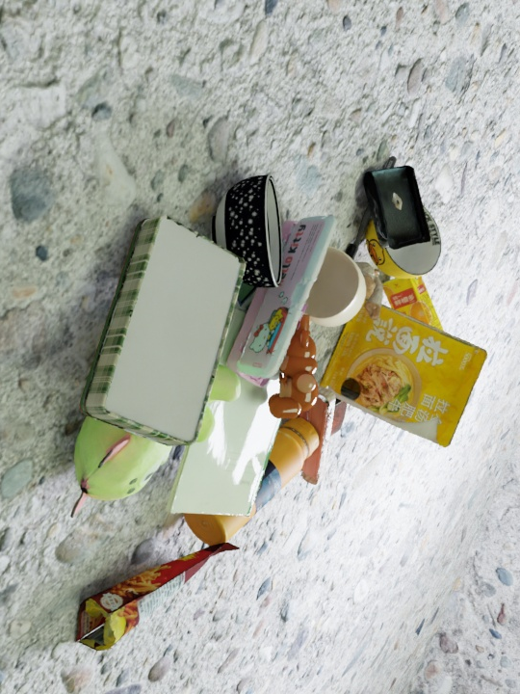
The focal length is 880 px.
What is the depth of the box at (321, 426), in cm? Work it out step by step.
Edges: (321, 395), (303, 478)
True size ≈ 12.9 cm
Size in the image = √((321 - 303)² + (478 - 395)²) = 85 px
Depth = focal length · true size / size in the image = 880 · 12.9 / 85 = 133.6 cm
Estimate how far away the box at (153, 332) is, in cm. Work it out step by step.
Edges: (197, 234), (134, 434)
True size ≈ 20.2 cm
Size in the image = √((197 - 134)² + (434 - 234)²) = 210 px
Depth = focal length · true size / size in the image = 880 · 20.2 / 210 = 84.6 cm
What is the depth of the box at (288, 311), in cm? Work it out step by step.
Edges: (317, 216), (246, 379)
True size ≈ 20.8 cm
Size in the image = √((317 - 246)² + (379 - 216)²) = 178 px
Depth = focal length · true size / size in the image = 880 · 20.8 / 178 = 102.8 cm
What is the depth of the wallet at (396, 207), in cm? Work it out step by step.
Edges: (385, 168), (407, 246)
True size ≈ 11.4 cm
Size in the image = √((407 - 385)² + (246 - 168)²) = 81 px
Depth = focal length · true size / size in the image = 880 · 11.4 / 81 = 123.9 cm
